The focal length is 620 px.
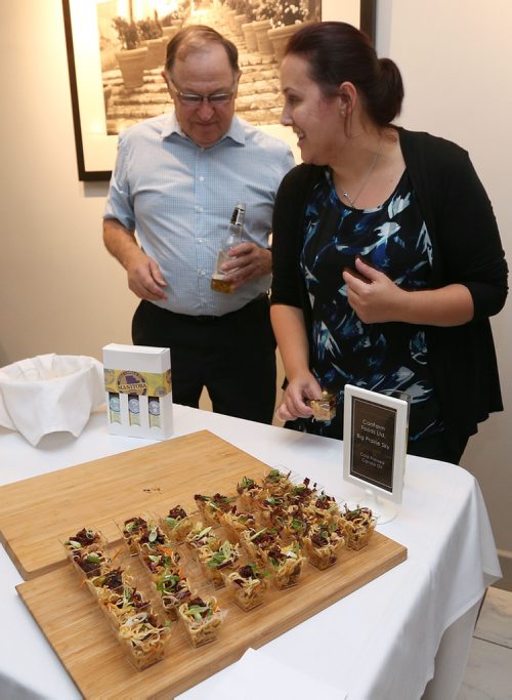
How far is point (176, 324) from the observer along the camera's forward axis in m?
2.01

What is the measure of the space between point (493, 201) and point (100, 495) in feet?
5.33

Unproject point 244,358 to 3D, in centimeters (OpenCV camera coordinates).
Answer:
(-4, 3, 205)

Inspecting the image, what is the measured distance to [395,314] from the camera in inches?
49.4

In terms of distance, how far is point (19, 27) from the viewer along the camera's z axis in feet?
10.1

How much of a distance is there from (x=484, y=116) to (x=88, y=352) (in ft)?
7.56

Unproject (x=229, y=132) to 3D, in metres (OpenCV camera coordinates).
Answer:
(-0.08, -0.69, 1.96)

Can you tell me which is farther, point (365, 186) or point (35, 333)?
point (35, 333)

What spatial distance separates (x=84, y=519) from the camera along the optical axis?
1.08 meters

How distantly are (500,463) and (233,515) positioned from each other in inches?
61.3

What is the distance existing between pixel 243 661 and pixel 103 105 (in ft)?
8.86

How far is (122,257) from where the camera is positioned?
2006mm

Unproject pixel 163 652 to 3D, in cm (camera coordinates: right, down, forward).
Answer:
(-11, 37, 76)

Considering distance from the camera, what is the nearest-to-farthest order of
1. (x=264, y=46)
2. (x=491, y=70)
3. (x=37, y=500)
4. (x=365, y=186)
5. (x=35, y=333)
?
(x=37, y=500) < (x=365, y=186) < (x=491, y=70) < (x=264, y=46) < (x=35, y=333)

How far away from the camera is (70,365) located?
156cm

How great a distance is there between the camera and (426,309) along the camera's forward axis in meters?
1.25

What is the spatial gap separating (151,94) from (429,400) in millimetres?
2020

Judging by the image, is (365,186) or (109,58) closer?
(365,186)

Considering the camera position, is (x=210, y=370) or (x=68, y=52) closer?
(x=210, y=370)

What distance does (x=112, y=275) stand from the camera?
10.4 ft

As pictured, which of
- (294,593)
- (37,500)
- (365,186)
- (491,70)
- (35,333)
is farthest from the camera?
(35,333)

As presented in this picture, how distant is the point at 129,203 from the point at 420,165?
1.13m

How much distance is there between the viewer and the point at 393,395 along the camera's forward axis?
1077 mm
